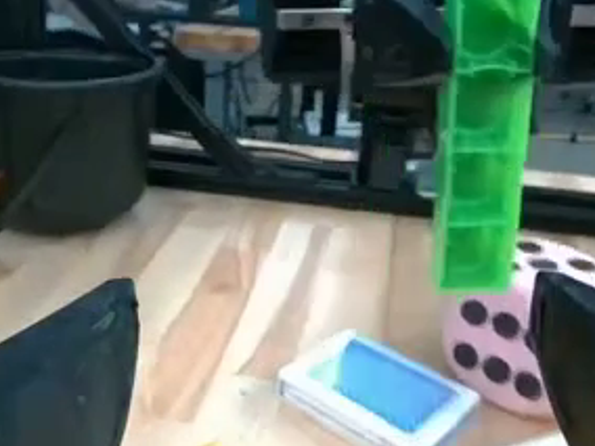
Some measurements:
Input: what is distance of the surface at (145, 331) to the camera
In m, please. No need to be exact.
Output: It's roughly 0.45 meters from the lens.
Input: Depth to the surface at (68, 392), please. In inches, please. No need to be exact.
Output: Its depth is about 3 inches.
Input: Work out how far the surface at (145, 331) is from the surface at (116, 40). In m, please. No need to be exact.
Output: About 0.31 meters apart.
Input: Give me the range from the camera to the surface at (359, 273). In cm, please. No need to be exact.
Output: I'd say 54 centimeters.
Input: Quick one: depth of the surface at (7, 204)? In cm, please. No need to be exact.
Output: The surface at (7, 204) sits about 53 centimeters away.
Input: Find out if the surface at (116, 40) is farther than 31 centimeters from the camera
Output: Yes.
